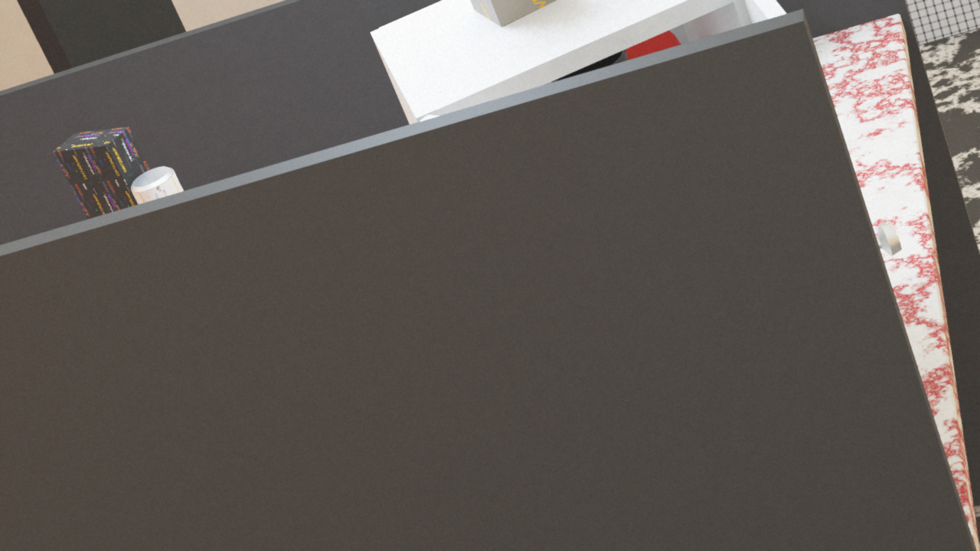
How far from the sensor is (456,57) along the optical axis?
170.6 cm

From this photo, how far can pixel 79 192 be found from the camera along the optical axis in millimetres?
2369

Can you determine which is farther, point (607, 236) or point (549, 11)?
point (549, 11)

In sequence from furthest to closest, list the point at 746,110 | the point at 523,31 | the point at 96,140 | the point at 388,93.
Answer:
the point at 388,93 > the point at 96,140 > the point at 523,31 > the point at 746,110

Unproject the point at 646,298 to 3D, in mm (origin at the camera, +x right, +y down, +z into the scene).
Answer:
(108, 16, 1392)

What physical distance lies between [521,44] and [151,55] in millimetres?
1124

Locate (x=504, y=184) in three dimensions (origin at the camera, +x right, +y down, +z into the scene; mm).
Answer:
(10, -61, 1361)

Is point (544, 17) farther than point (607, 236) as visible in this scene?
Yes

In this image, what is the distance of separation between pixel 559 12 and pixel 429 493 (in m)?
0.449

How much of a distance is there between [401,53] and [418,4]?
0.858 m

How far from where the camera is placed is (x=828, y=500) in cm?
145.7

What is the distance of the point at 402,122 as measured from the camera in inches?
106.07

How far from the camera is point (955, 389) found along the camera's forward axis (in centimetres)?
183.0

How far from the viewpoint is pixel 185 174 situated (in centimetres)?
277.3

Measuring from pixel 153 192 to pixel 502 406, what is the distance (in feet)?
3.101

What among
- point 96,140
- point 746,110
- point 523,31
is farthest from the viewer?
point 96,140

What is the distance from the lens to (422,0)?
2.603m

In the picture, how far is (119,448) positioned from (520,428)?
11.95 inches

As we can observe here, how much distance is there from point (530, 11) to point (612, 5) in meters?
0.086

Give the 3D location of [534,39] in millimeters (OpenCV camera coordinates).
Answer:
(37, -195, 1674)

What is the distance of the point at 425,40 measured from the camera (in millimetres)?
1771

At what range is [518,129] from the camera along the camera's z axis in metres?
1.339

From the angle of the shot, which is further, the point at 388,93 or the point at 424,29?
the point at 388,93
